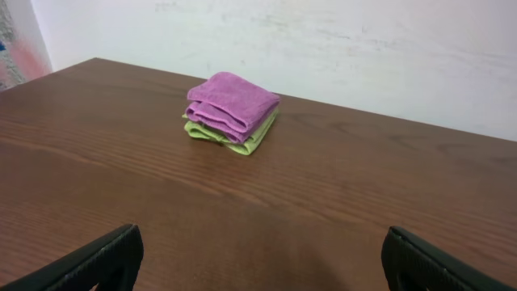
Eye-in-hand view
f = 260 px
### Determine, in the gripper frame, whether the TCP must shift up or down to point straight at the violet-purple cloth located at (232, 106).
down

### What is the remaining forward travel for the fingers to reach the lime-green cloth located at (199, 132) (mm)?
314 millimeters

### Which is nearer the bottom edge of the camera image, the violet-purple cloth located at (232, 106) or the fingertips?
the fingertips

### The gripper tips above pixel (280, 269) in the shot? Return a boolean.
true

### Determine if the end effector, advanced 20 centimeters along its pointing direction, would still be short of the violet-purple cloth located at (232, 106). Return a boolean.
true

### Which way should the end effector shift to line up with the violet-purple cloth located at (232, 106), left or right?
left

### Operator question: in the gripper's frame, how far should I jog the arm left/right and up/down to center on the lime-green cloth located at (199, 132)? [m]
0.097 meters to the left, 0.092 meters down

